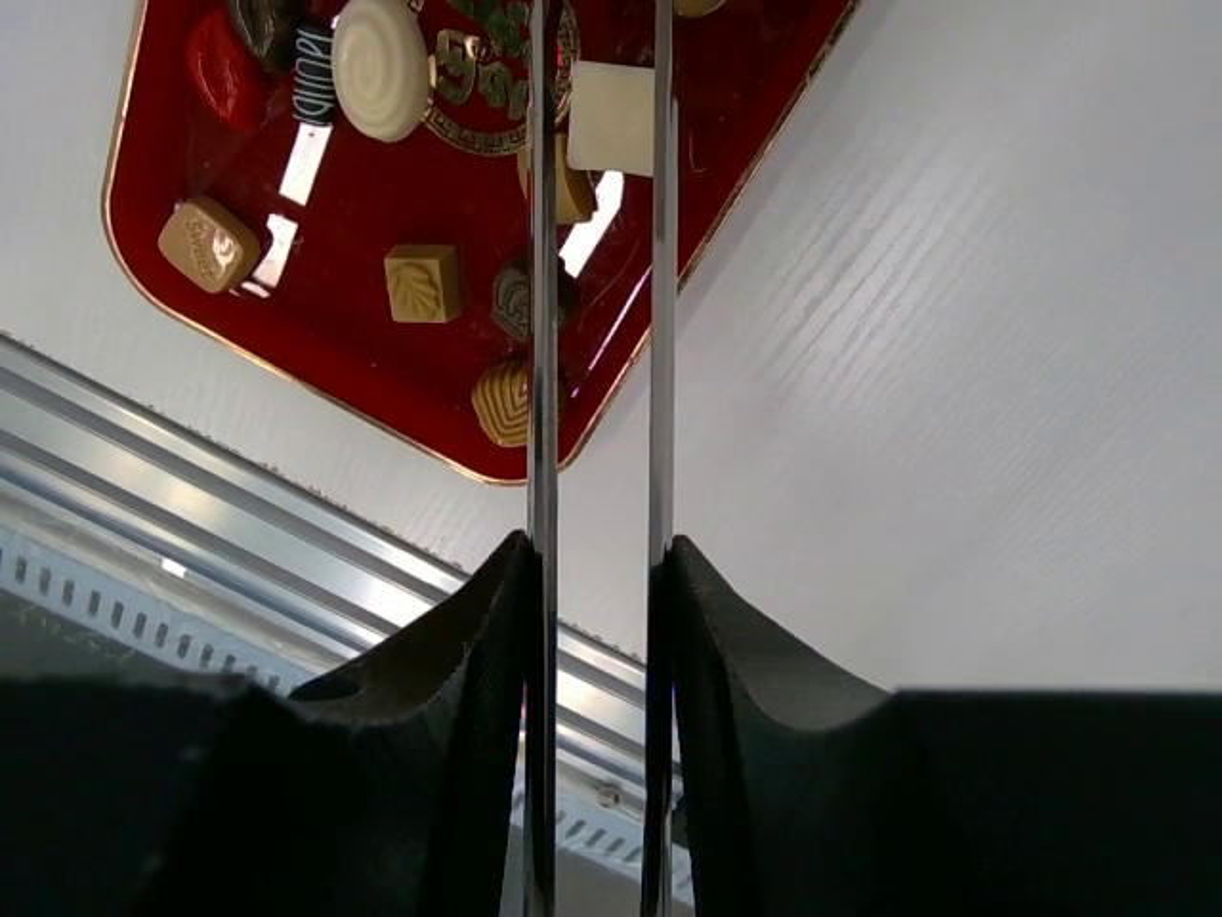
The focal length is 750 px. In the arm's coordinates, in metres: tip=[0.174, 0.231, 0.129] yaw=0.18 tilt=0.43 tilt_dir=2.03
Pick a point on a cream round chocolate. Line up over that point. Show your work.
Cream round chocolate: at (379, 58)
Going straight down, the gripper lands at: (649, 359)
Gap right in the image ~ -0.077 m
Gap up in the image ~ 0.090 m
Image right, in the arm's axes = (cos(yaw), sin(yaw)) = (cos(0.18), sin(0.18)) = (0.984, 0.179)
Image up, in the arm's axes = (-sin(yaw), cos(yaw)) = (-0.179, 0.984)
Move = gap right * image right + gap up * image up = -0.077 * (0.984, 0.179) + 0.090 * (-0.179, 0.984) = (-0.092, 0.075) m
Goal = tip + move = (0.174, 0.231) + (-0.092, 0.075) = (0.082, 0.306) m
Length of the move = sqrt((-0.092)**2 + 0.075**2) = 0.119 m
Lined up already (within 0.02 m)? 0.119 >= 0.02, so no
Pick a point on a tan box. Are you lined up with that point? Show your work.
Tan box: at (422, 272)
Going straight down, the gripper lands at: (649, 359)
Gap right in the image ~ -0.070 m
Gap up in the image ~ 0.031 m
Image right, in the arm's axes = (cos(yaw), sin(yaw)) = (cos(0.18), sin(0.18)) = (0.984, 0.179)
Image up, in the arm's axes = (-sin(yaw), cos(yaw)) = (-0.179, 0.984)
Move = gap right * image right + gap up * image up = -0.070 * (0.984, 0.179) + 0.031 * (-0.179, 0.984) = (-0.074, 0.018) m
Goal = tip + move = (0.174, 0.231) + (-0.074, 0.018) = (0.100, 0.249) m
Length of the move = sqrt((-0.074)**2 + 0.018**2) = 0.076 m
Lined up (within 0.02 m)? 0.076 >= 0.02, so no
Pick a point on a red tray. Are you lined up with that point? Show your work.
Red tray: at (319, 325)
Going straight down, the gripper lands at: (649, 359)
Gap right in the image ~ -0.114 m
Gap up in the image ~ 0.009 m
Image right, in the arm's axes = (cos(yaw), sin(yaw)) = (cos(0.18), sin(0.18)) = (0.984, 0.179)
Image up, in the arm's axes = (-sin(yaw), cos(yaw)) = (-0.179, 0.984)
Move = gap right * image right + gap up * image up = -0.114 * (0.984, 0.179) + 0.009 * (-0.179, 0.984) = (-0.114, -0.012) m
Goal = tip + move = (0.174, 0.231) + (-0.114, -0.012) = (0.060, 0.219) m
Length of the move = sqrt((-0.114)**2 + (-0.012)**2) = 0.115 m
Lined up (within 0.02 m)? 0.115 >= 0.02, so no
